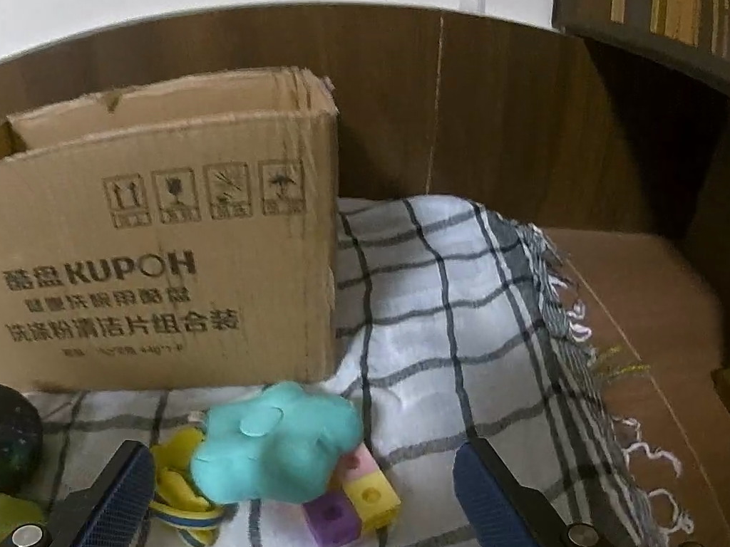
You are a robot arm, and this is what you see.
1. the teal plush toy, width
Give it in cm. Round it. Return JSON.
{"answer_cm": 7}
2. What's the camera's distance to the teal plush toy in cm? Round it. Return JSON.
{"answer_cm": 17}
